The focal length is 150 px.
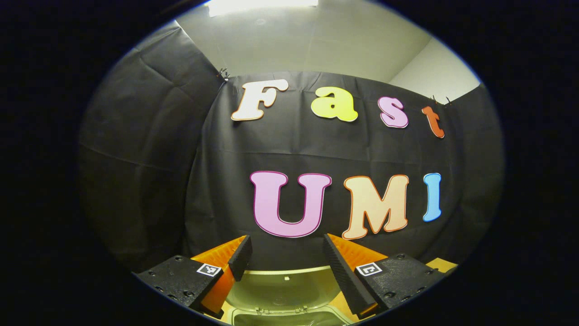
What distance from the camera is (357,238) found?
46.4 centimetres

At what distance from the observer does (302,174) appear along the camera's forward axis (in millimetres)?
532

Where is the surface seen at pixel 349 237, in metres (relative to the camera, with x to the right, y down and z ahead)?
(0.243, 0.333, 0.470)

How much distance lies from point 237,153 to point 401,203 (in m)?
0.767

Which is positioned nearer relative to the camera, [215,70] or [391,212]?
[391,212]

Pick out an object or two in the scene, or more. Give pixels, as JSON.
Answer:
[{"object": "upturned lid", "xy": [280, 283]}, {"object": "bin", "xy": [289, 312]}]

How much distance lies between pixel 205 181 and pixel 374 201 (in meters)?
0.745

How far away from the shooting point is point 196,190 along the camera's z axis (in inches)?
22.10

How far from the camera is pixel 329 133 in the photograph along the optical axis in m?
0.572

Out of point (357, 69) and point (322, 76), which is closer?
point (322, 76)

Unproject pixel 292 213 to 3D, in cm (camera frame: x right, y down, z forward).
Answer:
(1.3, 21.4, 51.7)

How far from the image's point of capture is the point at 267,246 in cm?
49.8

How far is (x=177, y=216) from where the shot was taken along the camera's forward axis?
456 mm

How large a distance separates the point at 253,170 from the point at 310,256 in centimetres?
47.0

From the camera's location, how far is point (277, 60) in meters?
1.430

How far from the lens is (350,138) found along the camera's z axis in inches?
22.15

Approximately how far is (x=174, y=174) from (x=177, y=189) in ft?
0.261
